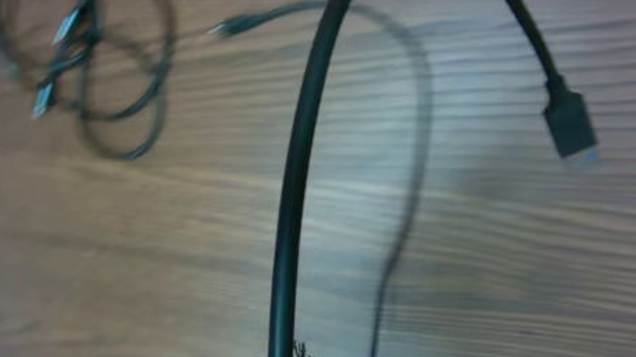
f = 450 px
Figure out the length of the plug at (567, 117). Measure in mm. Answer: about 52 mm
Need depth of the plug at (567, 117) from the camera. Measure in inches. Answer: about 11.8 in
